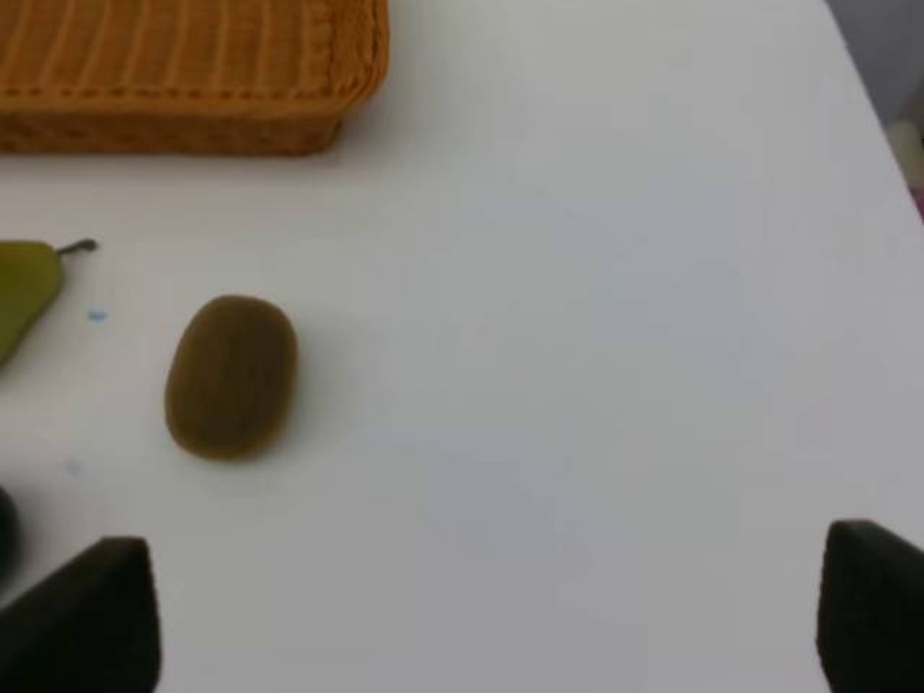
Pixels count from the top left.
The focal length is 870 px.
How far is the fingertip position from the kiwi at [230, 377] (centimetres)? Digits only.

29.3

